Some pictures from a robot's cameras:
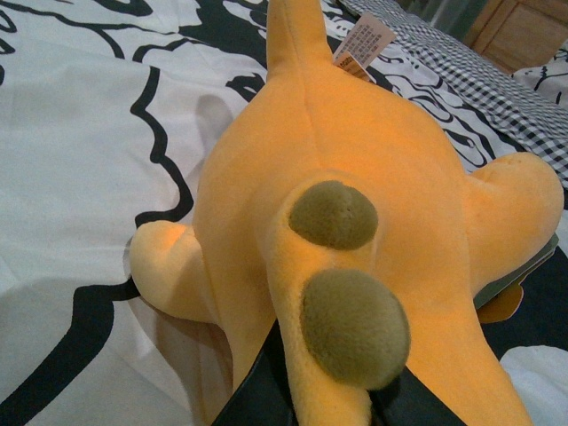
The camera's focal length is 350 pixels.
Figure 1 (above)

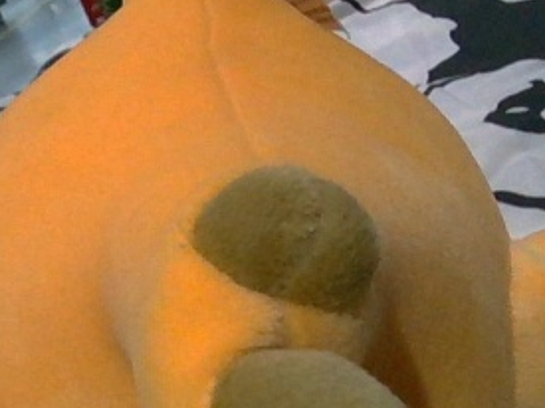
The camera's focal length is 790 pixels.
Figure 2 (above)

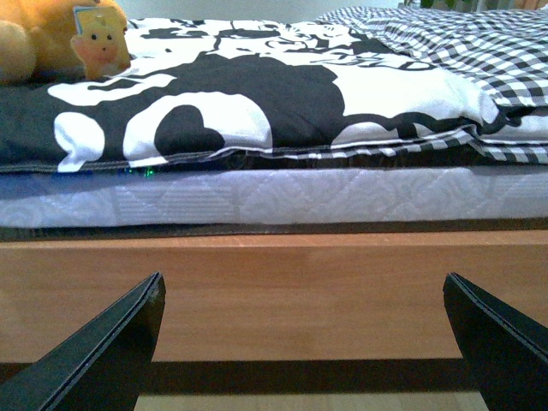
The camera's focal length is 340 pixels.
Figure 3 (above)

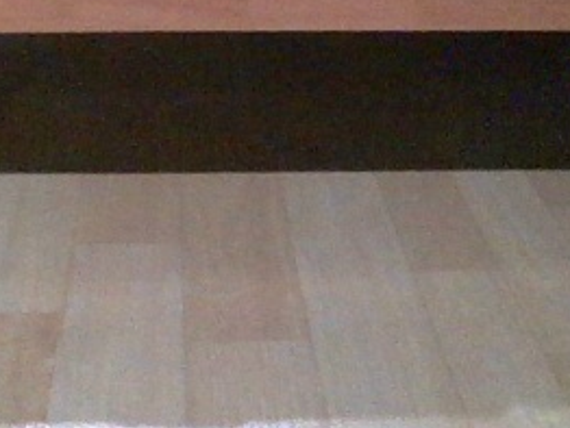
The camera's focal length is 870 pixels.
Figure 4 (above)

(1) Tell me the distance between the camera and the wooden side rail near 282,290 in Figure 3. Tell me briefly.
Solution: Close to 31.5 cm.
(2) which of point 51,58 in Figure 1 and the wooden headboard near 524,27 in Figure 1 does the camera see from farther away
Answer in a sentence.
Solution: The wooden headboard near 524,27 in Figure 1 is the farther one.
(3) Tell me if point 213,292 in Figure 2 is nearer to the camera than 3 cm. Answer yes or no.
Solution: no
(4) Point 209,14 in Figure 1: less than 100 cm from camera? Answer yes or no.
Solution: yes
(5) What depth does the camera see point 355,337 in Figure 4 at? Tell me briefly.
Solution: Close to 89.7 cm.
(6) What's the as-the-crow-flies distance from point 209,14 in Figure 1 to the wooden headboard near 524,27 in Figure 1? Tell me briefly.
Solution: roughly 156.6 cm
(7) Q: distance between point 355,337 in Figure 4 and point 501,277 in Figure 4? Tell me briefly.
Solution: My estimate is 19.7 cm.
